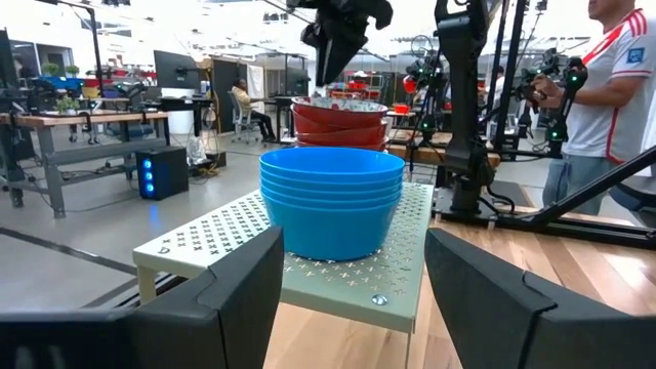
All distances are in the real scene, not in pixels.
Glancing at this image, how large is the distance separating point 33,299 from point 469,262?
100.29 inches

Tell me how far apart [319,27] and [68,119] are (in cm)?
333.7

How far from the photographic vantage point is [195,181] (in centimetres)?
417.4

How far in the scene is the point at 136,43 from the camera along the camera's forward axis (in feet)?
14.136

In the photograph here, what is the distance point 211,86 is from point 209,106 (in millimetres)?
318

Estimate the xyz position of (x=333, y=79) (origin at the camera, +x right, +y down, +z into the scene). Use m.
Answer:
(0.005, -0.148, 0.455)

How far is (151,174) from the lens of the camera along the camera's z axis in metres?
3.455

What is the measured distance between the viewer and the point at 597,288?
0.515 m

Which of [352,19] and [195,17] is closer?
[352,19]

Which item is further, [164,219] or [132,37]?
[132,37]

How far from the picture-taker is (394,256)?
273 millimetres

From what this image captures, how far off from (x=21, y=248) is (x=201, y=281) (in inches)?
129.71

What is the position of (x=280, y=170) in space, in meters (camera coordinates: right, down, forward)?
(-0.035, -0.012, 0.230)

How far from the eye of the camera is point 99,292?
6.374ft

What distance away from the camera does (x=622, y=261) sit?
1.971ft

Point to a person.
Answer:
[615, 72]

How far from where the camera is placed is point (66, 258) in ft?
7.559

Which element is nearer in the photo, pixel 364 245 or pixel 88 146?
pixel 364 245
